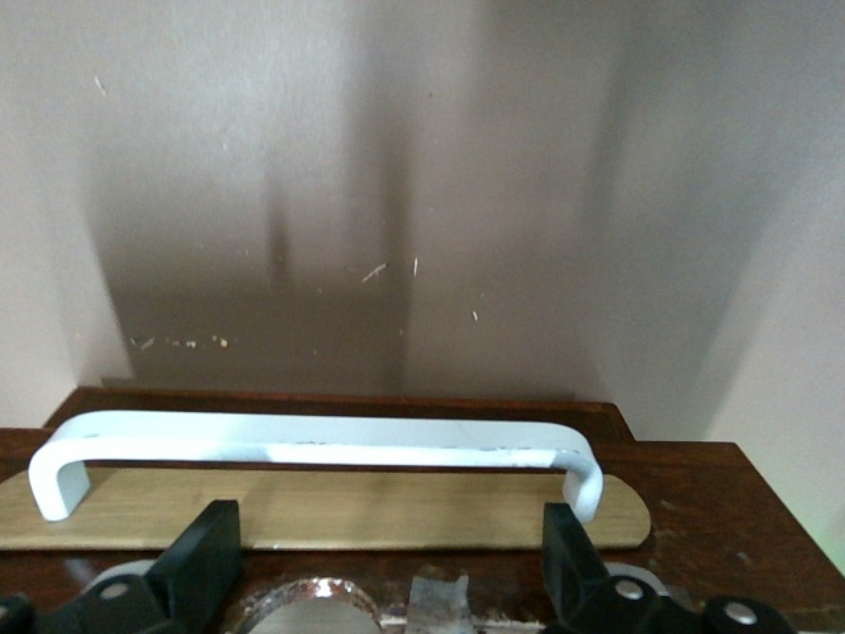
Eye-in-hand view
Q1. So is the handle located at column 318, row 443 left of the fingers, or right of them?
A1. The answer is left.

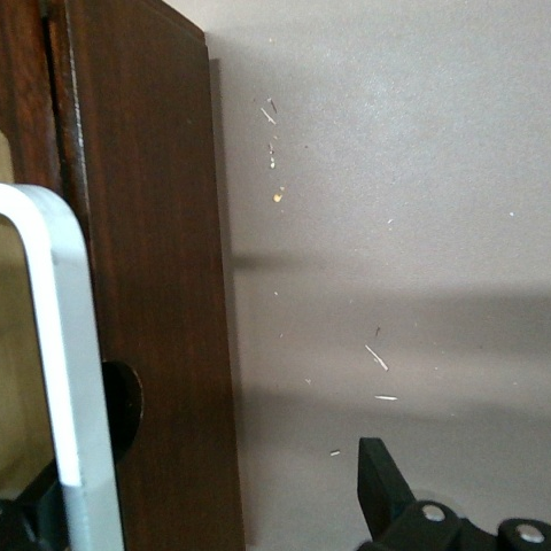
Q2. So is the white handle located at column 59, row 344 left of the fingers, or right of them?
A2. The answer is left.

